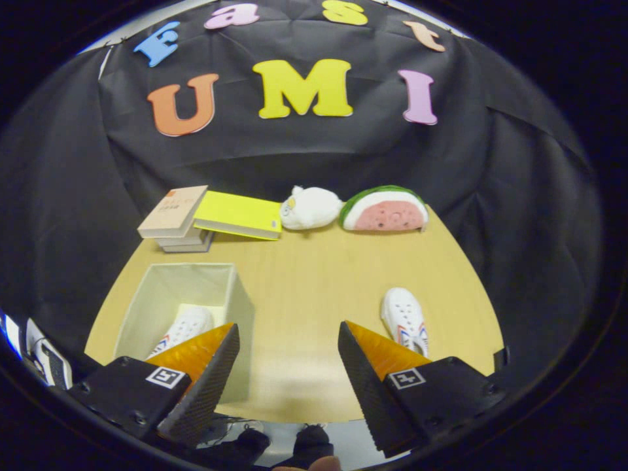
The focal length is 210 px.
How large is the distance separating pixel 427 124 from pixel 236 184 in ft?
2.742

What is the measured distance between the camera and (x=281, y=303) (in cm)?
45.0

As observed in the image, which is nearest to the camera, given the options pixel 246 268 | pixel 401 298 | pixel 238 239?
pixel 401 298

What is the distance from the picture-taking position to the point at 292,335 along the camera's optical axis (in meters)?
0.383

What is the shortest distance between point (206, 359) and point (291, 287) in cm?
41.1

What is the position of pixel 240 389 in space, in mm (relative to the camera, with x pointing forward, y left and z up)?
(240, 113, -296)

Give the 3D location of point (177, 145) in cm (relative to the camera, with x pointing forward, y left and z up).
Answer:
(63.5, 53.0, 42.3)

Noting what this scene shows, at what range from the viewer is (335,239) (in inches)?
25.35

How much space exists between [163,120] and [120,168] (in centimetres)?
37.3

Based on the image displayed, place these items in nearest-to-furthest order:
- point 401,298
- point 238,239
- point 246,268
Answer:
point 401,298 < point 246,268 < point 238,239

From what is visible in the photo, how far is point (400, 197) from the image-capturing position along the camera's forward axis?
1.911 feet

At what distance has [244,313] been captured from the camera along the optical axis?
348mm

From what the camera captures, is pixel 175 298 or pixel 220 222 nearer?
pixel 175 298

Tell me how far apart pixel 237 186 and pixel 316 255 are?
47.4 centimetres

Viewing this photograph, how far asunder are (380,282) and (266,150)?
628 mm

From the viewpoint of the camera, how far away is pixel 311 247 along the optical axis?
0.611m

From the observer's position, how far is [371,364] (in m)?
0.087

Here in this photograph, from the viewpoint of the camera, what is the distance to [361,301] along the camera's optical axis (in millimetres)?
450

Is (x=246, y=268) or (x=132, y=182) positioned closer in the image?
(x=246, y=268)

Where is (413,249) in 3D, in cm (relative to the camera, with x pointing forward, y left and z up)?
(59.1, -30.6, -4.7)

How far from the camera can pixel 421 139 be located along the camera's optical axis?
0.682 meters

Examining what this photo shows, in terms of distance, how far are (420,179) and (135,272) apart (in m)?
1.162

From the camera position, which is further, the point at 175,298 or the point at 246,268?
the point at 246,268
